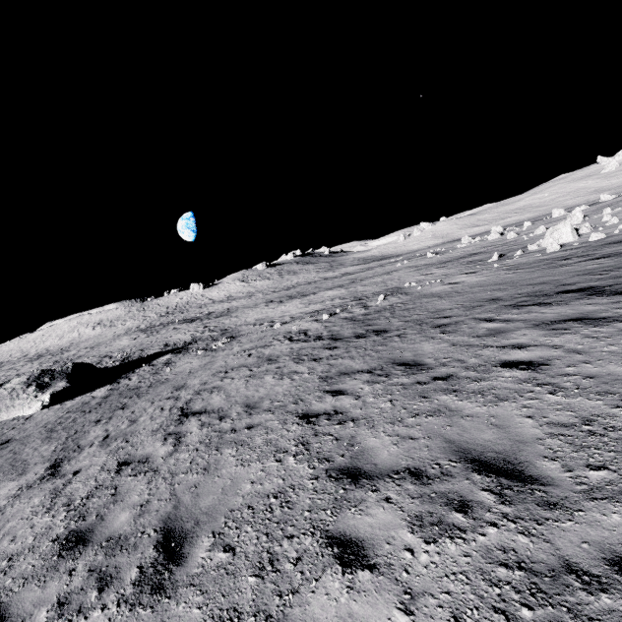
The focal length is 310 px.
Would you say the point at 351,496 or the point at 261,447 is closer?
the point at 351,496

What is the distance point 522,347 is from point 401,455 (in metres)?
4.20

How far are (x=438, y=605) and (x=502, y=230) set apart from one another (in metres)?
54.0

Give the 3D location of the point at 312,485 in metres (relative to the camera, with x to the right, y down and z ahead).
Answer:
(0.02, 2.40, 4.31)

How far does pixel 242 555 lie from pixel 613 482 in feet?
12.8

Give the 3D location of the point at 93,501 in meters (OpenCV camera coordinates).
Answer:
(-3.87, 3.39, 5.58)

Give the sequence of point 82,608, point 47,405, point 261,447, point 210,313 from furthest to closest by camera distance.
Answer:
1. point 210,313
2. point 47,405
3. point 261,447
4. point 82,608

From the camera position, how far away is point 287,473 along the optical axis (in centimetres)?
473

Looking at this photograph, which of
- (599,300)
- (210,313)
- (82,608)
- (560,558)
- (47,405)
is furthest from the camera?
(210,313)

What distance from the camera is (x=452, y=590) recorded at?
2.56m

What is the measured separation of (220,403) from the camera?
892 cm

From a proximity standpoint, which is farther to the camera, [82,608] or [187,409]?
[187,409]

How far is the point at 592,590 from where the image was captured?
7.52 feet

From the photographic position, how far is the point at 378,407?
5.95 metres

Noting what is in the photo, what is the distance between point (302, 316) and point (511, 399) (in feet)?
57.6

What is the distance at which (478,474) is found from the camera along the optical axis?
3.67 metres

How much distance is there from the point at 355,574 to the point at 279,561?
33.6 inches

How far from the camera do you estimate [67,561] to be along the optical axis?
422cm

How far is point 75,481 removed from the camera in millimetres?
6615

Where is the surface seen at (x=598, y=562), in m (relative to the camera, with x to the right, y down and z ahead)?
(2.26, 1.97, 2.46)

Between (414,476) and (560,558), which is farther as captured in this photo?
(414,476)

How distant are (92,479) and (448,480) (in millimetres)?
6864

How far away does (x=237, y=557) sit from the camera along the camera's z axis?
11.4 ft
